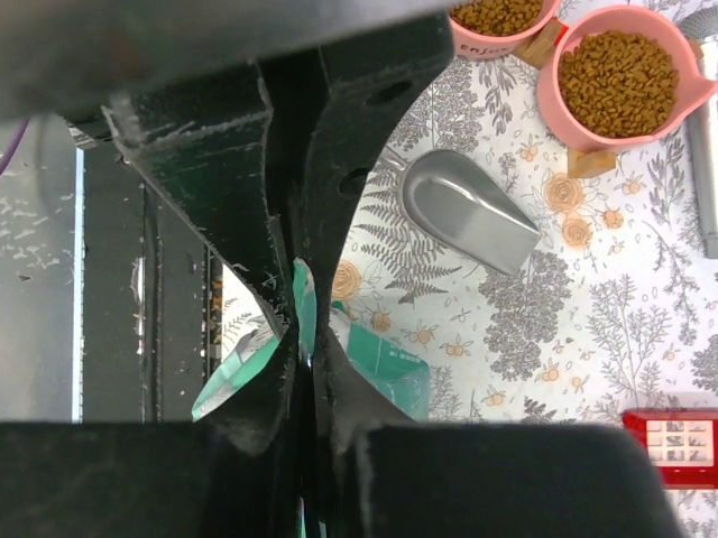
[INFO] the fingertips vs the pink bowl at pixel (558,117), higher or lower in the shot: lower
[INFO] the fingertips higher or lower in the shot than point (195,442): higher
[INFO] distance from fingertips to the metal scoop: 35.9 cm
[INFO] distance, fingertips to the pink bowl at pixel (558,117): 40.0 cm
